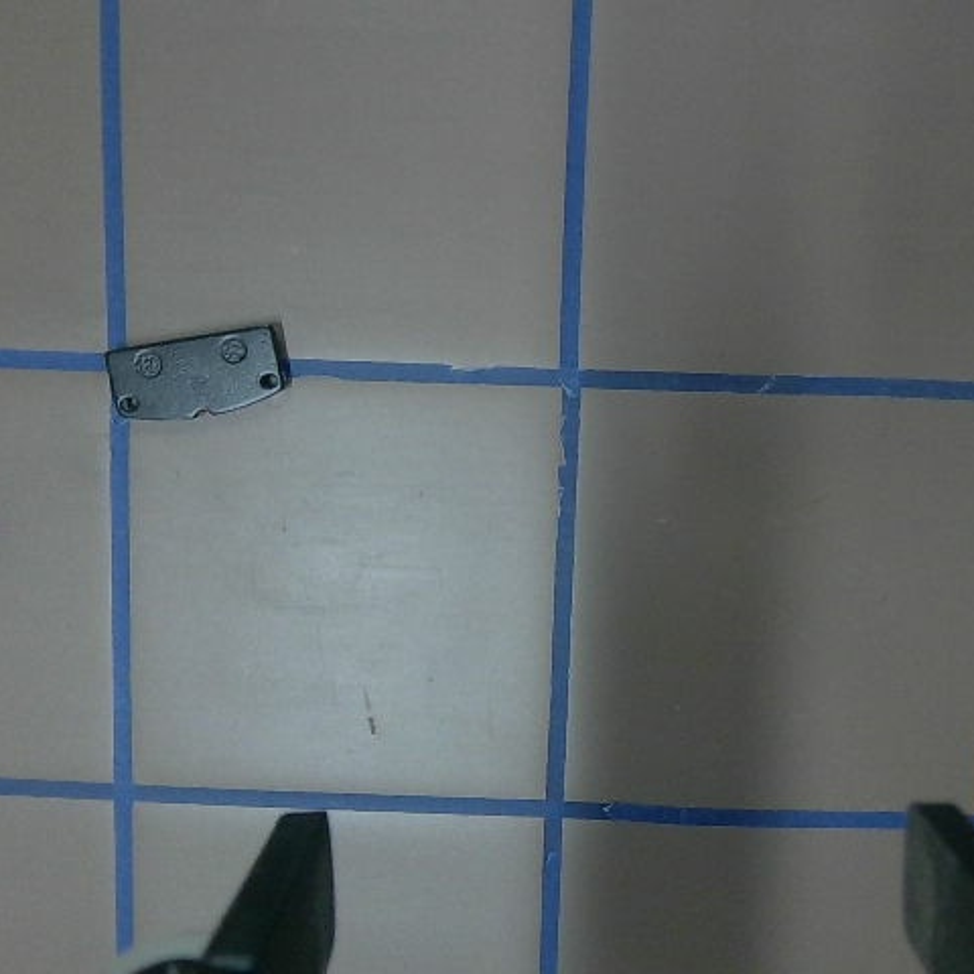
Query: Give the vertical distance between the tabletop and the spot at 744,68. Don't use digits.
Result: zero centimetres
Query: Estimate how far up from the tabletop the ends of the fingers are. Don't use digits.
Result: thirty-five centimetres
